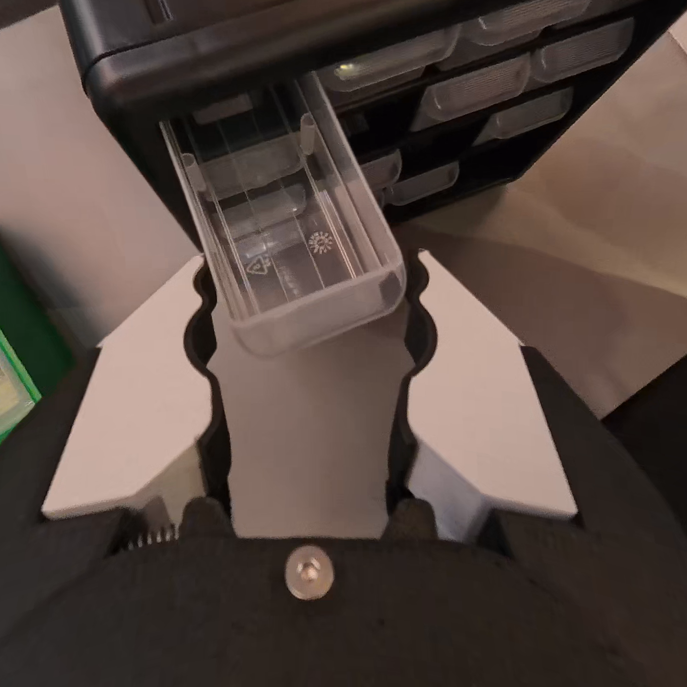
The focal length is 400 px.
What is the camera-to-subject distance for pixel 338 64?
5.13 inches

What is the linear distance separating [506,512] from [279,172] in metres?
0.13

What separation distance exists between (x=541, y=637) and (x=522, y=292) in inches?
12.58

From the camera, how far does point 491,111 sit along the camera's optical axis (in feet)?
0.74

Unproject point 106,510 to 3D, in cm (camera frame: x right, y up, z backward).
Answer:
(-3.6, -2.4, -6.1)

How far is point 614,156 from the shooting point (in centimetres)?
35.9

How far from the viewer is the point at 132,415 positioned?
0.07m

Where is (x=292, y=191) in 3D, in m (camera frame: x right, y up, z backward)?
(-0.020, 0.058, -0.143)

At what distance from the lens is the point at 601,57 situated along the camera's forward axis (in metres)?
0.20

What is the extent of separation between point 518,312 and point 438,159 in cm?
14.3

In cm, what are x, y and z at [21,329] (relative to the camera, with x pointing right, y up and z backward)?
(-19.6, 1.0, -22.7)

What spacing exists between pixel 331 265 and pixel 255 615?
0.12m

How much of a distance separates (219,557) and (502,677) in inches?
1.31

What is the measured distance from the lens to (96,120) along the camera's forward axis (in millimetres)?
315

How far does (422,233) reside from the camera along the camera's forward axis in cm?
33.4

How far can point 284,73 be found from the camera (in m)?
0.12

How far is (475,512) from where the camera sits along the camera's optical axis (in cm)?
6.7
